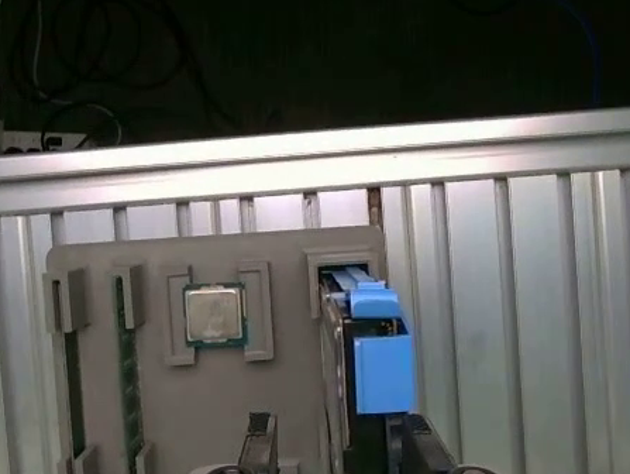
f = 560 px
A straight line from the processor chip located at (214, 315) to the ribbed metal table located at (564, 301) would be 218 millimeters long.
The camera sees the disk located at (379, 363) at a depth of 192 millimeters.
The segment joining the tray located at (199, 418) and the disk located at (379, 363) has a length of 194 millimeters.
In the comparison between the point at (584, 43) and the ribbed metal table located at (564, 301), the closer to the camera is the ribbed metal table located at (564, 301).
